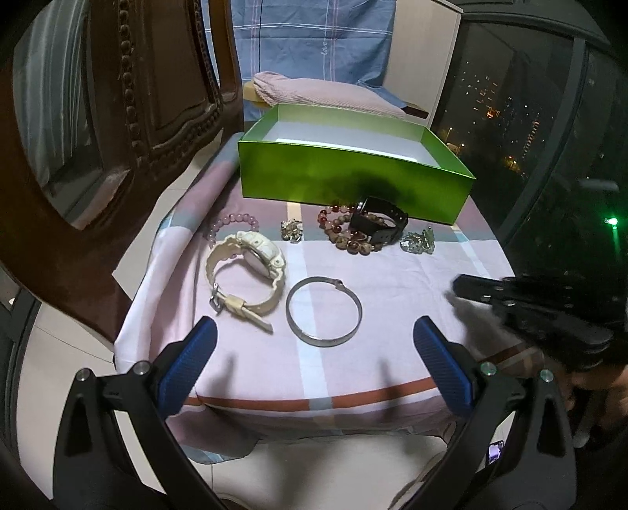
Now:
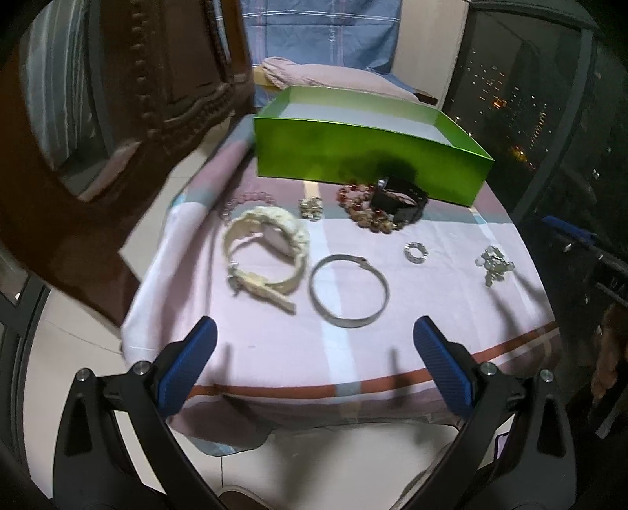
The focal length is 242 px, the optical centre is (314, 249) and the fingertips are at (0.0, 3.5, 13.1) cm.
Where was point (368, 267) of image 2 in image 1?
[344, 289]
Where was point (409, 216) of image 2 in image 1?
[388, 237]
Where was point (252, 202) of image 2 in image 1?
[236, 224]
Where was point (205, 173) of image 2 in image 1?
[191, 195]
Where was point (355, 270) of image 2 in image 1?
[330, 291]
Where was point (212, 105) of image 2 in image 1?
[200, 127]
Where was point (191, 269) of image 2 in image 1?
[178, 289]
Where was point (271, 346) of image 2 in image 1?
[250, 362]
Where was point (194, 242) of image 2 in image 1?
[179, 265]
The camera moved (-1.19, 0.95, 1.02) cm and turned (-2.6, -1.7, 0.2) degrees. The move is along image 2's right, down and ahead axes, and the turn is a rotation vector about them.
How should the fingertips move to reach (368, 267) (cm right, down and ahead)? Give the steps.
Match in image 1: (344, 289)
Lens distortion: small
Corrected for the turn = (344, 289) rotated by (2.6, 1.7, -0.2) degrees = (351, 278)
Parallax in x = 351 - 368 = -17 px
Pixels from centre = 351 - 314 = 37 px
Depth = (focal length * move right - pixels from centre * move ahead) / parallax = (242 * (-1.19) - 37 * 1.02) / (-17) = (-287.98 - 37.74) / (-17) = -325.72 / (-17) = 19.2 cm
Right of the camera = (x - centre x) * depth / focal length = (368 - 314) * 19.2 / 242 = 4.3 cm
Down from the camera = (y - centre y) * depth / focal length = (267 - 249) * 19.2 / 242 = 1.4 cm
Offset = (right, down, depth) - fingertips = (4.3, 1.4, 19.2) - (0.0, 3.5, 13.1) = (4.3, -2.1, 6.1) cm
If I closed now, would that point be between the fingertips? no
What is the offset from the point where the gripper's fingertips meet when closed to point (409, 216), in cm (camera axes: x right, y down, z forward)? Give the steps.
Match in image 1: (388, 237)
Lens distortion: too large to triangulate
Depth ≈ 21.8 cm
Right of the camera ≈ 9.2 cm
Down from the camera ≈ -3.1 cm
Offset = (right, down, depth) - fingertips = (9.2, -3.1, 21.8) - (0.0, 3.5, 13.1) = (9.2, -6.6, 8.7) cm
If I closed now, would that point be between the fingertips? no
